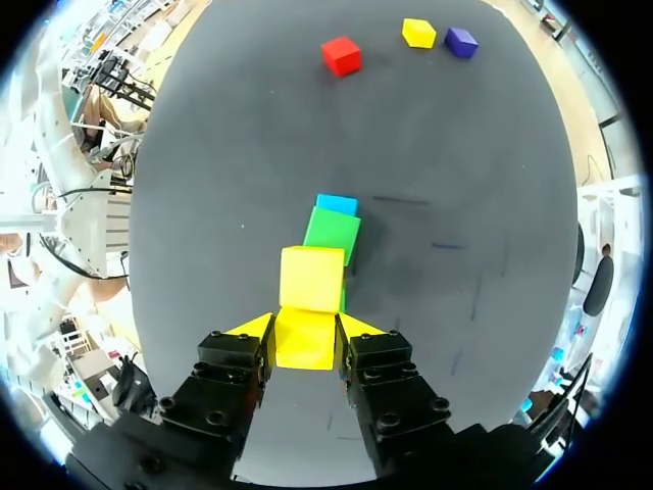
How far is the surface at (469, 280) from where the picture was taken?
6.4 inches
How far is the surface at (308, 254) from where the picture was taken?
4.0 inches
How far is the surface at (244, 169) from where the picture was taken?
7.9 inches
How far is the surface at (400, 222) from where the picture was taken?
6.9 inches
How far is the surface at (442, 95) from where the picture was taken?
6.2 inches
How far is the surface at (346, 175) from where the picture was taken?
7.2 inches
